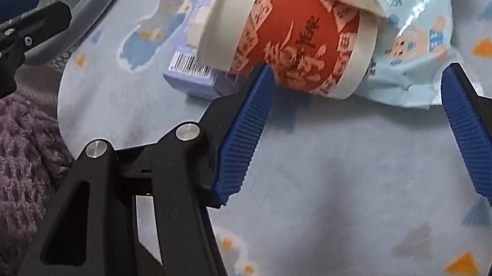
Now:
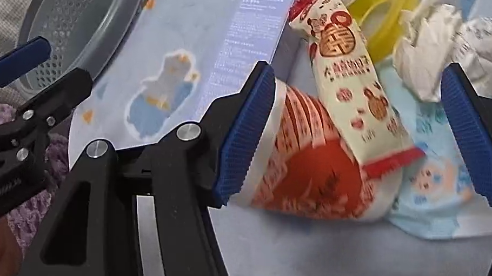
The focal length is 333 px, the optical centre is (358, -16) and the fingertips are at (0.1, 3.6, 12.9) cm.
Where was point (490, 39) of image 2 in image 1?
out of view
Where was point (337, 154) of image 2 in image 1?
[316, 5]
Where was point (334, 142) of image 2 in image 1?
out of view
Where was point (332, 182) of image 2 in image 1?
[312, 28]
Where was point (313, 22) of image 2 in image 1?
out of view
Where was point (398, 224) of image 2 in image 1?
[377, 97]
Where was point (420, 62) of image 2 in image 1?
out of view
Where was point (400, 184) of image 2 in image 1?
[375, 45]
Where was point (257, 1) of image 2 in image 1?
out of view
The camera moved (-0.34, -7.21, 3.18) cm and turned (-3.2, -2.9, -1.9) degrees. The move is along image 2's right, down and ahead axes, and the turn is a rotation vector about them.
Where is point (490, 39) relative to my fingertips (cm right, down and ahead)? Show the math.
Same point in image 1: out of view, so can't triangulate
Estimated depth ≈ 14.5 cm
Right of the camera ≈ 6.1 cm
Down from the camera ≈ 2.6 cm
From the fingertips = (right, down, depth) - fingertips = (6.1, 2.6, 14.5) - (0.1, 3.6, 12.9) = (6.0, -1.0, 1.6) cm
Is that point where the fingertips would close? no
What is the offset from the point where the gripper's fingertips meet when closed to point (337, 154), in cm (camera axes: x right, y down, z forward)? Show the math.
Same point in image 1: (316, 5)
Lens distortion: too large to triangulate
Estimated depth ≈ 12.7 cm
Right of the camera ≈ -0.9 cm
Down from the camera ≈ 7.2 cm
From the fingertips = (right, down, depth) - fingertips = (-0.9, 7.2, 12.7) - (0.1, 3.6, 12.9) = (-1.0, 3.6, -0.2) cm
Is that point where the fingertips would close? no
